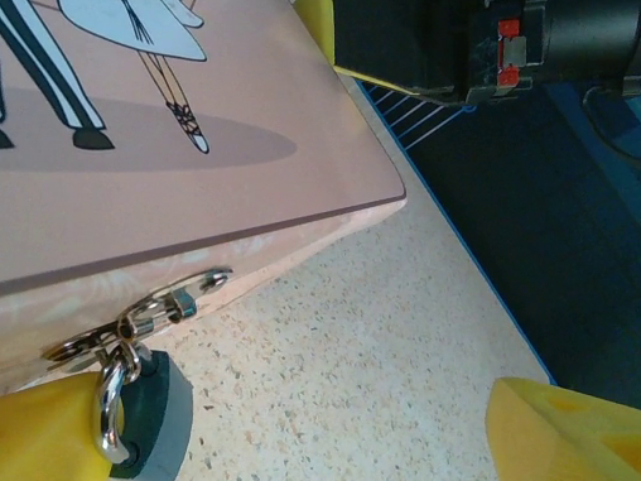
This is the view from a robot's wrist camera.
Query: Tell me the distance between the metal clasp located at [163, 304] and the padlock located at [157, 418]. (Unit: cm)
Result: 2.2 centimetres
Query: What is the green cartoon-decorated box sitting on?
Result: The box is pink, not green; it's on a pale speckled surface.
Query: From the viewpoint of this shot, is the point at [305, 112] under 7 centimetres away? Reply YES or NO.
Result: NO
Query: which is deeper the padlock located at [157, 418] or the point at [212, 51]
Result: the point at [212, 51]
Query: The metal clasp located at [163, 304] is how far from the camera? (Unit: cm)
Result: 8.1 centimetres
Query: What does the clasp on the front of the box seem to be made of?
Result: It seems to be made of shiny, silver-coloured metal.
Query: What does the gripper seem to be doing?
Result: It seems to be putting a padlock on the clasp of a pink box, or taking it off.
